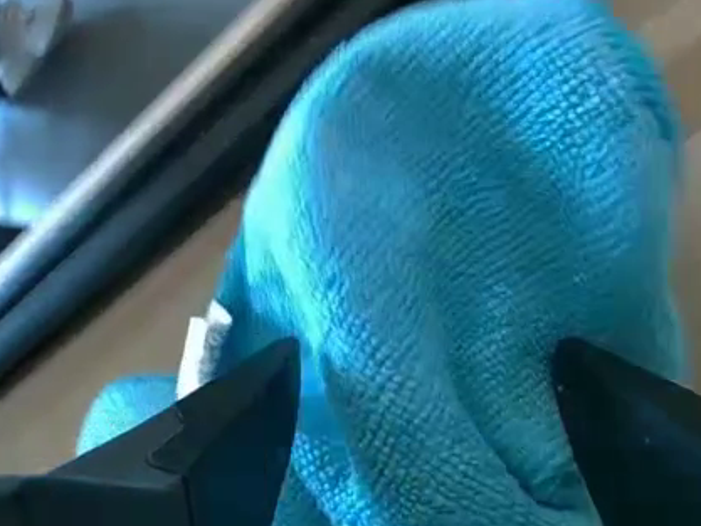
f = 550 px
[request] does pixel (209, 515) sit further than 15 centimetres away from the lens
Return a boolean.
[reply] false
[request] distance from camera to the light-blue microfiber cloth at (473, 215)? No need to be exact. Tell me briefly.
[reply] Approximately 9 centimetres.
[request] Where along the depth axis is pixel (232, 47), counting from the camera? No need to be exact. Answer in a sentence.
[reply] The depth is 13 centimetres.
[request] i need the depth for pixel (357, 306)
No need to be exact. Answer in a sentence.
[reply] Its depth is about 9 centimetres.
